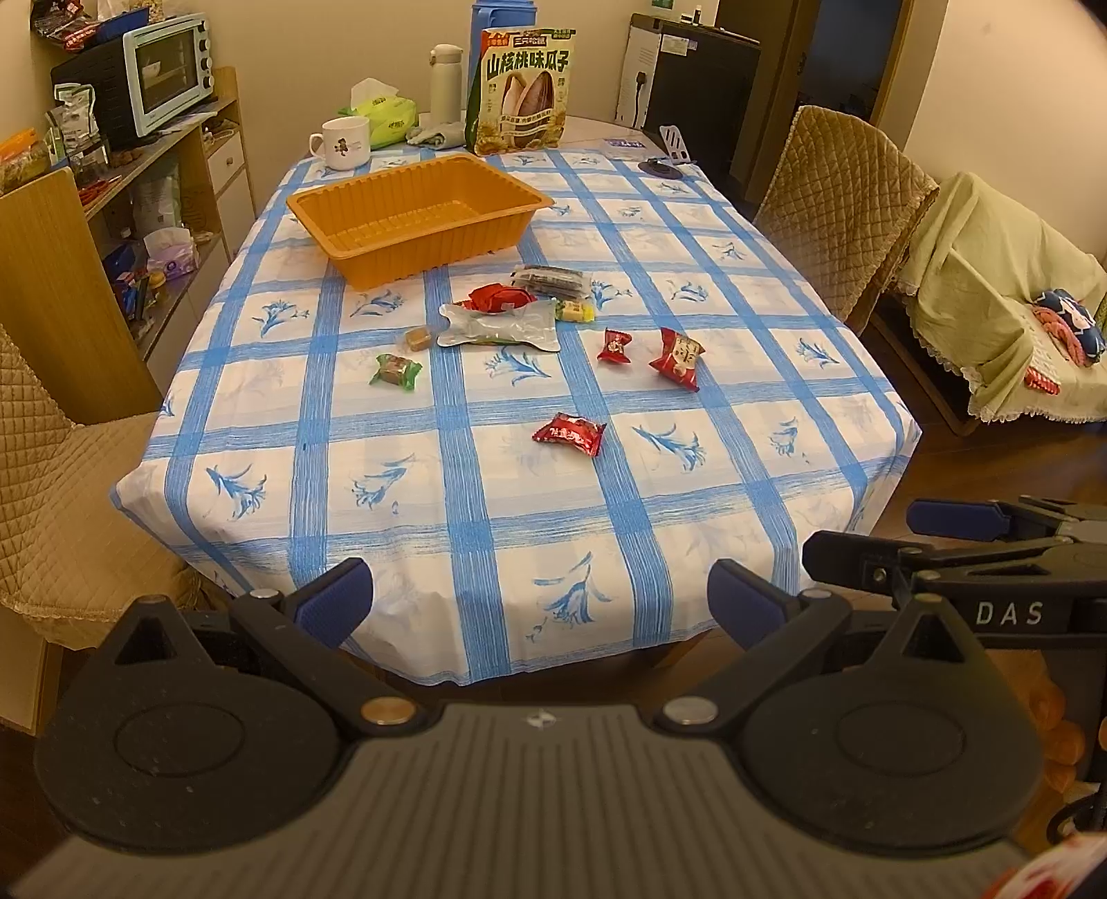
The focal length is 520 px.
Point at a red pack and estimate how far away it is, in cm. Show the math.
Position in the image: (493, 298)
Opposite edges: (464, 306), (526, 290)
Size in the image = sqrt((526 - 464)^2 + (306 - 290)^2) = 64 px
True size: about 6.4 cm
Depth = focal length * true size / size in the image = 520 * 6.4 / 64 = 52.0 cm
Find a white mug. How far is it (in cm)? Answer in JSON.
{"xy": [344, 142], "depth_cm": 71.2}
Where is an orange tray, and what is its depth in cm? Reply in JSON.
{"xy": [386, 226], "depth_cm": 62.0}
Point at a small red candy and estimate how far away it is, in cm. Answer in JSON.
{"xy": [682, 350], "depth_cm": 46.0}
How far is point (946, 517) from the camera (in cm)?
19.2
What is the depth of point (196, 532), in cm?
33.6
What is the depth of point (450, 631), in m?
0.314
